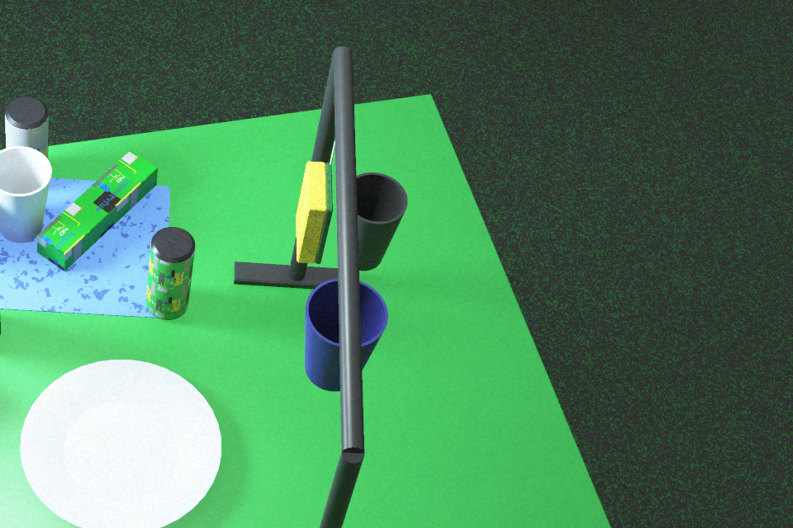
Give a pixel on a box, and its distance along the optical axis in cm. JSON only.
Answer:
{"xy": [97, 210], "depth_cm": 213.5}

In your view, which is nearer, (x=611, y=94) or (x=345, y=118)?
(x=345, y=118)

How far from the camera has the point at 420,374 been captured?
6.962ft

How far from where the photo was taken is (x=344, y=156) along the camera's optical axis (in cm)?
172.7

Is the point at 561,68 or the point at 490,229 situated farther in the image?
the point at 561,68

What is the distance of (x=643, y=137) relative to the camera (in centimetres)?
340.3

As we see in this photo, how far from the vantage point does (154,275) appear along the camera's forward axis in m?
2.032

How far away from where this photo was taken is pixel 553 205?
326.1 cm

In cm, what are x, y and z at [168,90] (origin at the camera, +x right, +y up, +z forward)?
(-44.3, 33.9, 326.6)

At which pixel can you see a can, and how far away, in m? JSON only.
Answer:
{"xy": [170, 273], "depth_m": 2.016}

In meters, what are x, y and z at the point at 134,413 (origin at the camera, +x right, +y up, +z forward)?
(-0.315, -0.180, 2.017)

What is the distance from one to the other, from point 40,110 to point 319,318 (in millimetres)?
596

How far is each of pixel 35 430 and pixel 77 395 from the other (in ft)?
0.228

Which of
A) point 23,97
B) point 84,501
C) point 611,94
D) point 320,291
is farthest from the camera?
point 611,94

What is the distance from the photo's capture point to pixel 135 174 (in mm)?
2178

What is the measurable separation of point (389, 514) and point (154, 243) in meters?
0.428

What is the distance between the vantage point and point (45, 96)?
3.207 metres

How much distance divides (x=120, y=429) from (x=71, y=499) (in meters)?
0.112

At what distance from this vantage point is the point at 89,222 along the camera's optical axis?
212.2cm
